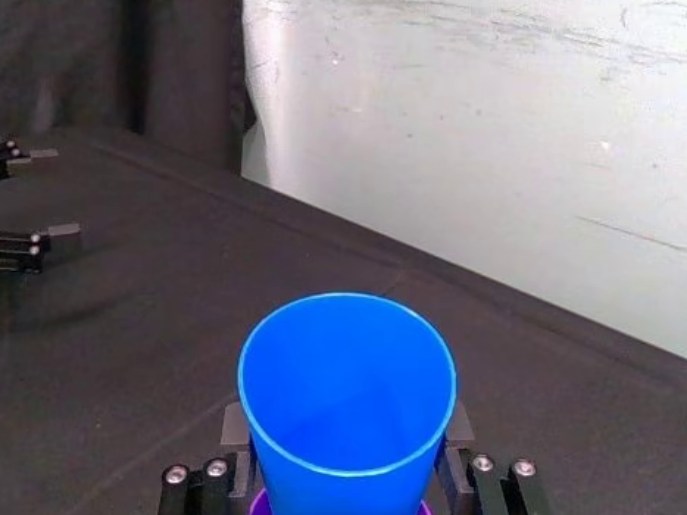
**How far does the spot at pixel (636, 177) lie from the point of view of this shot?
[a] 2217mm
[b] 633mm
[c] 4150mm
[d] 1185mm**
[b]

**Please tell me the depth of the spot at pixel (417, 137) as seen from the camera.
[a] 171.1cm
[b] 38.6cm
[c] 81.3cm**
[c]

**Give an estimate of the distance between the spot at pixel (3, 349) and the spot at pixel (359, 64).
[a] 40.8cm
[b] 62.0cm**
[b]

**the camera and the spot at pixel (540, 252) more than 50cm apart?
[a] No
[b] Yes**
[b]

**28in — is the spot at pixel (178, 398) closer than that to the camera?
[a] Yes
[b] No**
[a]

